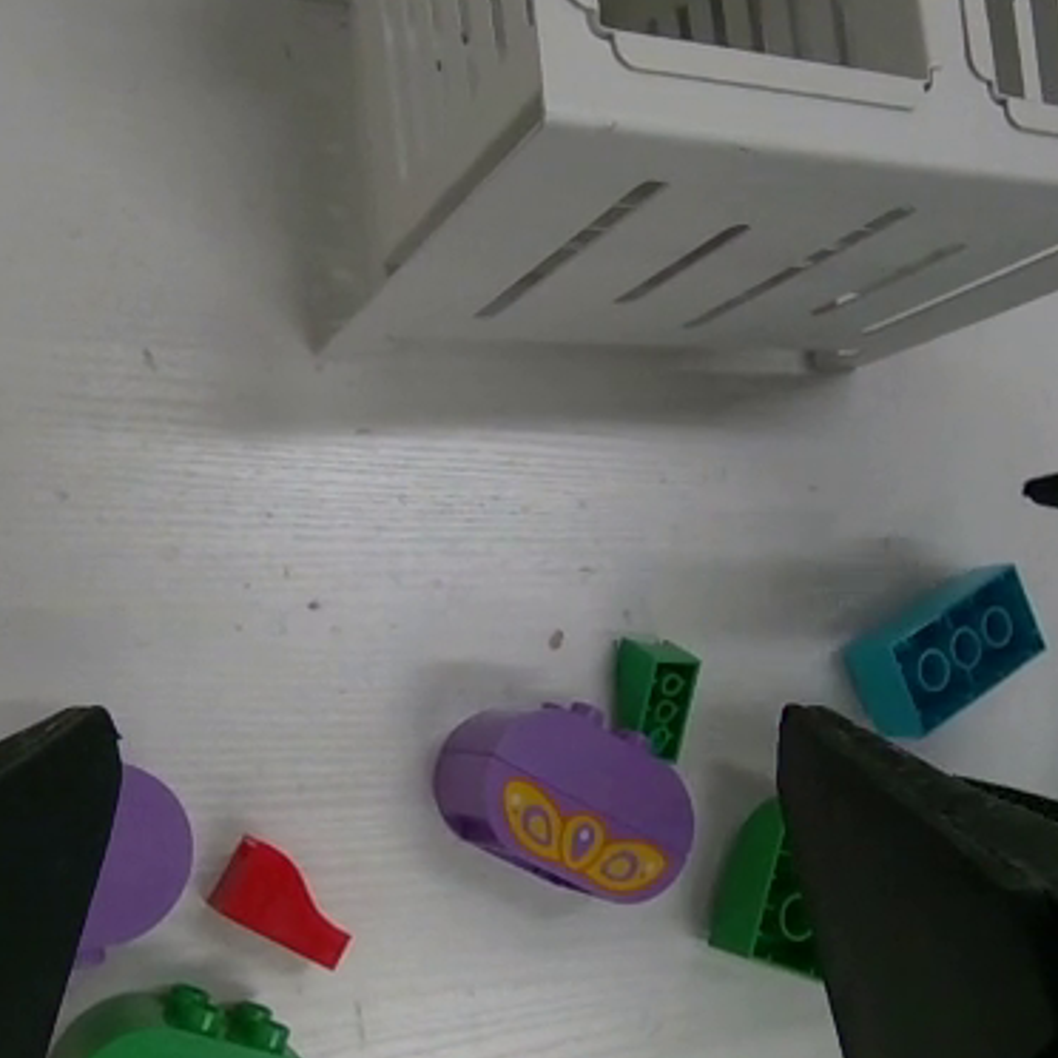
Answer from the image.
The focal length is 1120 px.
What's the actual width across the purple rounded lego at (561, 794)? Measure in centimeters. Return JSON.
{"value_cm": 4.1}
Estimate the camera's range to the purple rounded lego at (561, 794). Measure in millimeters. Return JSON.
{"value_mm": 276}
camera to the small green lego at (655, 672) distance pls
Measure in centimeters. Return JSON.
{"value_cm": 30.7}
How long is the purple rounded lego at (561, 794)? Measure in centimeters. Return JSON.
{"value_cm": 6.8}
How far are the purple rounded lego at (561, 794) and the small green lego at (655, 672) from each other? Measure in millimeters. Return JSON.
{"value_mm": 50}
